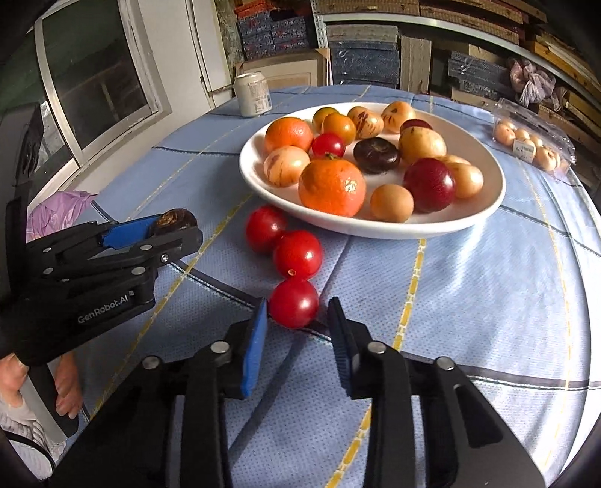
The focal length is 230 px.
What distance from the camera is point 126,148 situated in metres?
0.88

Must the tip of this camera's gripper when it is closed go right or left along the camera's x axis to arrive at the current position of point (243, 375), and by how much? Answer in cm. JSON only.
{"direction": "left", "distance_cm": 1.9}

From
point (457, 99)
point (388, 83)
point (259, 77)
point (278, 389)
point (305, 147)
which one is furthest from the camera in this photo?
point (388, 83)

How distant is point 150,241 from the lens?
4.51 inches

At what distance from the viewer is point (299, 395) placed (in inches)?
4.02

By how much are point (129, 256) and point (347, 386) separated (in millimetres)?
115

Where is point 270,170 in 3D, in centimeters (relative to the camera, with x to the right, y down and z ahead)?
(-2.2, -6.3, 18.2)

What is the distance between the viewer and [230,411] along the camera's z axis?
9.8cm

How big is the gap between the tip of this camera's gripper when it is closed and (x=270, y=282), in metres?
0.03

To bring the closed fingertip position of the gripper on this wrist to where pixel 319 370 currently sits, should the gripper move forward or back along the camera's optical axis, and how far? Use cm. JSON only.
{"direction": "back", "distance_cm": 1.9}

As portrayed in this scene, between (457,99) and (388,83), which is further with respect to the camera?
(388,83)

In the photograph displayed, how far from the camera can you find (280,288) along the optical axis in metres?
0.12

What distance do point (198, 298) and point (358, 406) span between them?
0.405ft

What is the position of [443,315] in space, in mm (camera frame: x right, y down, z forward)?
(88, 42, 115)

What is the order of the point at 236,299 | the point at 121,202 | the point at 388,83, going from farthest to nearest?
the point at 388,83 > the point at 121,202 > the point at 236,299

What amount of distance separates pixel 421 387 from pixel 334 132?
22.5 centimetres

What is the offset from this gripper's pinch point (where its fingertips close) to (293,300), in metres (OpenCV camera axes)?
(-0.003, -0.009, -0.014)

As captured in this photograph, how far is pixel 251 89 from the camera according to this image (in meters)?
0.35

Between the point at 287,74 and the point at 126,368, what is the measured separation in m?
1.45

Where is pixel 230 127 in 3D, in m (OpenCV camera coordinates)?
(-0.123, -0.219, 0.371)

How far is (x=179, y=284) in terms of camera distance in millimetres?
160

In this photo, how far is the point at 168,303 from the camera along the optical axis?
0.15 metres

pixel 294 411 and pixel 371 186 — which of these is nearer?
pixel 294 411

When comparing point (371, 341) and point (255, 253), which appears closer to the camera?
point (371, 341)

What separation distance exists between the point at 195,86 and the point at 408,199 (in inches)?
60.10

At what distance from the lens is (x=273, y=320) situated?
0.433ft

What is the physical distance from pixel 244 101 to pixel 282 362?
1.430ft
